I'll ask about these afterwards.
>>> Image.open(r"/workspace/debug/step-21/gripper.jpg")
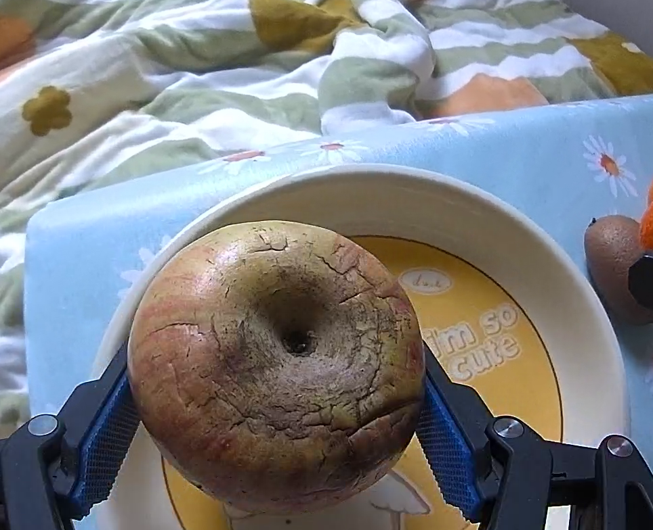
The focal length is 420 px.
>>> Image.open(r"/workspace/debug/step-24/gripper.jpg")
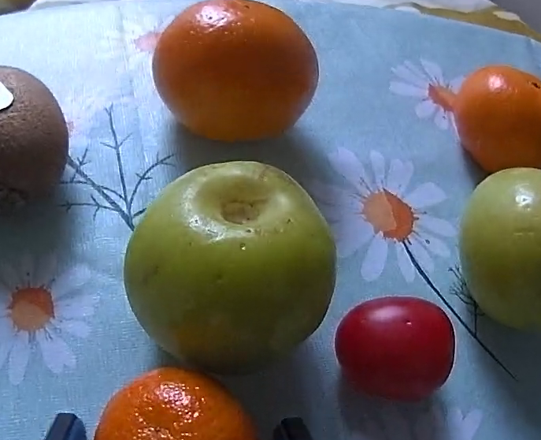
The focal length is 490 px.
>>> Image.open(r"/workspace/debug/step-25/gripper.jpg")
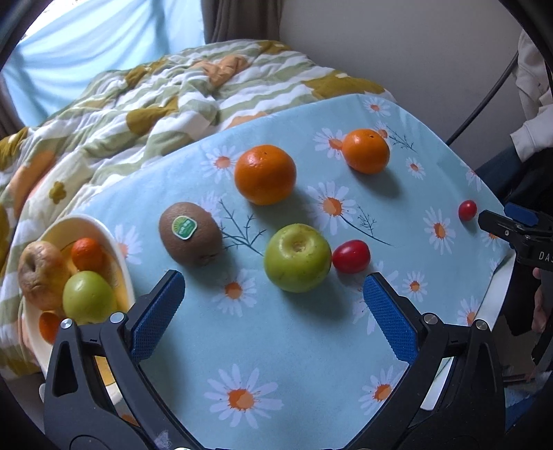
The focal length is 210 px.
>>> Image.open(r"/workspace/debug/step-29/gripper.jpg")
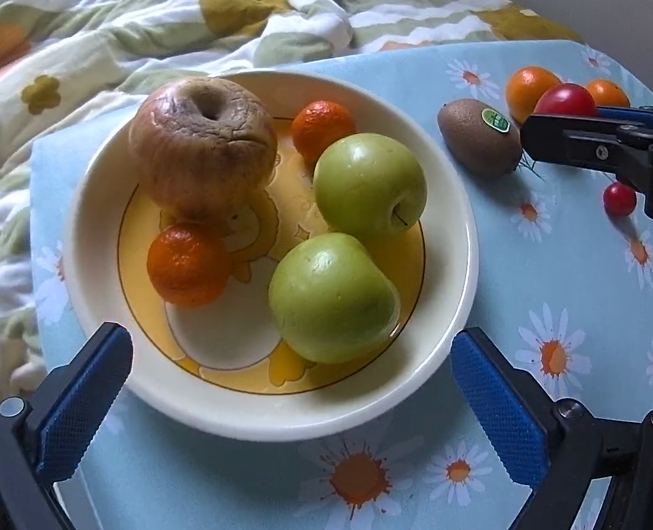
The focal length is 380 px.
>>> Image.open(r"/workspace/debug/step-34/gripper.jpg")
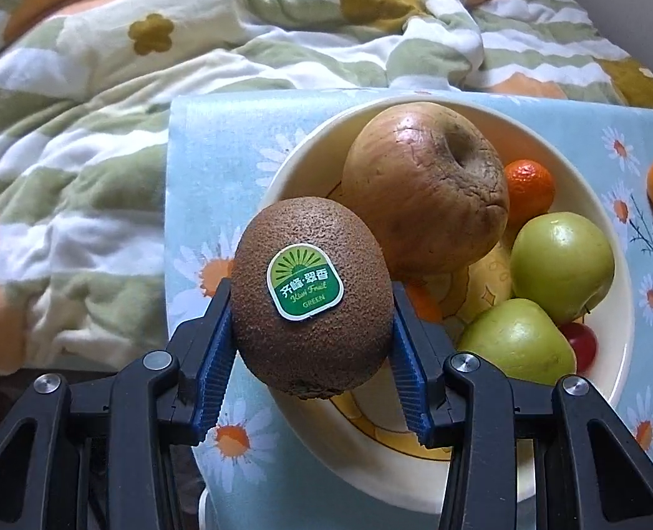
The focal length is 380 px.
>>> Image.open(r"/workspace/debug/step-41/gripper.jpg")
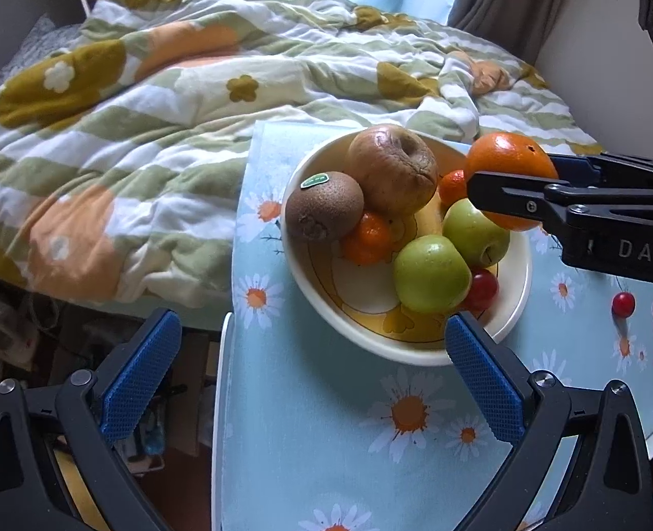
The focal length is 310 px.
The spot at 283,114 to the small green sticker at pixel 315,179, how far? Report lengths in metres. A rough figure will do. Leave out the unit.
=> 0.44
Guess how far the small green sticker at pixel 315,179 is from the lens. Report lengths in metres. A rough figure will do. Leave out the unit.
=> 0.19
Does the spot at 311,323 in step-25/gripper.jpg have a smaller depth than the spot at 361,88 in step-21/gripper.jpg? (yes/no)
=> Yes.
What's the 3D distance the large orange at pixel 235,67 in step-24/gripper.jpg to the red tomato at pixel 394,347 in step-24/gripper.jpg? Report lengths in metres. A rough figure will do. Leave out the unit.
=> 0.10
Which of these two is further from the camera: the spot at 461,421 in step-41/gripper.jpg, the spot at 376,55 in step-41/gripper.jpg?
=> spot at 376,55 in step-41/gripper.jpg
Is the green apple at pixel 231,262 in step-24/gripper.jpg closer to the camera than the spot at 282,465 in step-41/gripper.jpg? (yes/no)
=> Yes.
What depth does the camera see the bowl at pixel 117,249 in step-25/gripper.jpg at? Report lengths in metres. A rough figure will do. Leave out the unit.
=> 0.14
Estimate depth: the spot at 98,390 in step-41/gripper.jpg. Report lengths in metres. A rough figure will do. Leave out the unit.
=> 0.06
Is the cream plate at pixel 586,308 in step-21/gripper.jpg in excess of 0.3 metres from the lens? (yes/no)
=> No.
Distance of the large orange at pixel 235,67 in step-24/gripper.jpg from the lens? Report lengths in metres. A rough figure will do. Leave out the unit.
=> 0.15
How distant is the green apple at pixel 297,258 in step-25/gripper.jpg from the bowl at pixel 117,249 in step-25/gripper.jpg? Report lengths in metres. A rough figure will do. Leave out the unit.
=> 0.15
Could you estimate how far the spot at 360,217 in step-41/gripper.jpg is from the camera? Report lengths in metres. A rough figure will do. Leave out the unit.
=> 0.19
